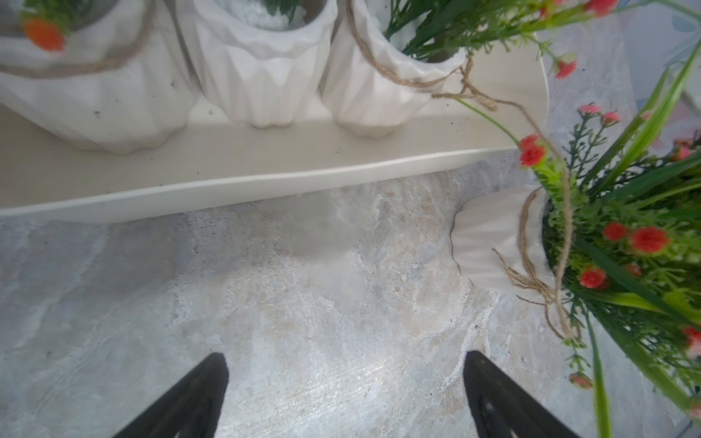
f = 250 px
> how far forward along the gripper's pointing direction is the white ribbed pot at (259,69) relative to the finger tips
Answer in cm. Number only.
8.8
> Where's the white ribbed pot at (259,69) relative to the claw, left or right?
left
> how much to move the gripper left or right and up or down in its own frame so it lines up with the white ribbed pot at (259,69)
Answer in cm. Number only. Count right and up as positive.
-4.6, 9.7
